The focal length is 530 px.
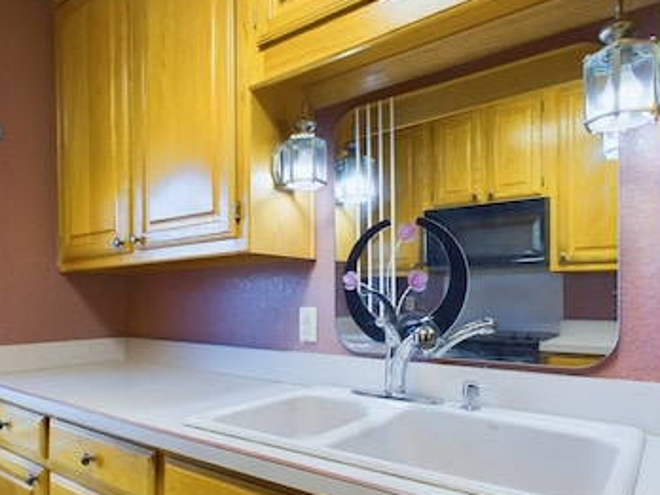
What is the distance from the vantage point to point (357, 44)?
46.7 inches

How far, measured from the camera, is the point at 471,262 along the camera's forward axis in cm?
139

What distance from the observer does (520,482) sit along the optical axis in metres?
1.12

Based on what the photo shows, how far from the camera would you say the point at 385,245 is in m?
1.54

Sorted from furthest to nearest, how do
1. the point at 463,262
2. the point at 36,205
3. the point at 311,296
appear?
the point at 36,205, the point at 311,296, the point at 463,262

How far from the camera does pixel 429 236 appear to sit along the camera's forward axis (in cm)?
146

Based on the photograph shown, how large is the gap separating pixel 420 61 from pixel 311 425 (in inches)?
38.8

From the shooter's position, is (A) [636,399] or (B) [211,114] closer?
(A) [636,399]

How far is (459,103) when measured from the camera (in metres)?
1.42

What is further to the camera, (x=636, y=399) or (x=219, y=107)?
(x=219, y=107)

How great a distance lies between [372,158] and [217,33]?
0.56 meters

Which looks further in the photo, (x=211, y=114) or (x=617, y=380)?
(x=211, y=114)

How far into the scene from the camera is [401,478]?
2.71ft

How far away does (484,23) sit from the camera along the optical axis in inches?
46.3

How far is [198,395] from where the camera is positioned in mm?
1478

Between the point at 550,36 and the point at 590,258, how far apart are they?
52 cm

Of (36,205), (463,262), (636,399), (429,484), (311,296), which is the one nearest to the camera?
(429,484)

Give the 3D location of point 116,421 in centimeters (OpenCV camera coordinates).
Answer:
(-51, 41, 119)

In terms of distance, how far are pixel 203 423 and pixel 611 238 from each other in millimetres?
966

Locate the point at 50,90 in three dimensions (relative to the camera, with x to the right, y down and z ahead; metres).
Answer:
(-1.14, -0.64, 2.06)

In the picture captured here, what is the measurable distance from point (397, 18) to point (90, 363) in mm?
1790

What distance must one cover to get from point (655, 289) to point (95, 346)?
6.53 feet

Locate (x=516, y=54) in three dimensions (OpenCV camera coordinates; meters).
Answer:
(0.44, -0.46, 1.33)
